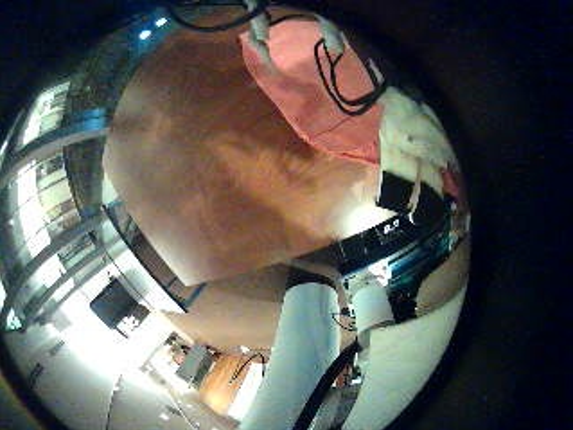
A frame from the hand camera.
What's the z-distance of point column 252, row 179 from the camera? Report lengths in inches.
Estimated at 8.2 in.
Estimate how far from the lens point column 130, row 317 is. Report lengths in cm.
The depth is 161.3 cm.
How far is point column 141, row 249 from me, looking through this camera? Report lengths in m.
Estimated at 1.497 m.
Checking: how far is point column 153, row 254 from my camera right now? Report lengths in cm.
It's roughly 163.8 cm from the lens.
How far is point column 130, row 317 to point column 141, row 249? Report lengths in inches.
Straight line: 161.7 in.
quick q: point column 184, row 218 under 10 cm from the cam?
no
